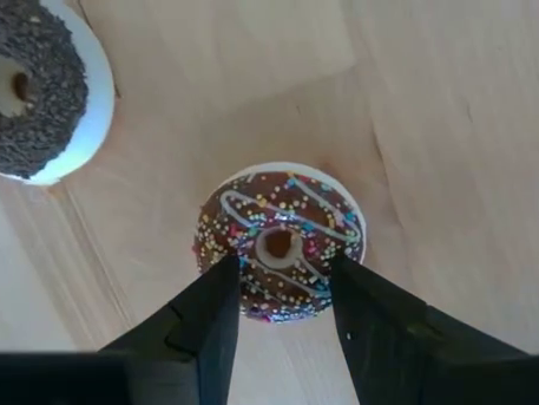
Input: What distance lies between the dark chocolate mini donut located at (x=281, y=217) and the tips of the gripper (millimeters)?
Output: 21 mm
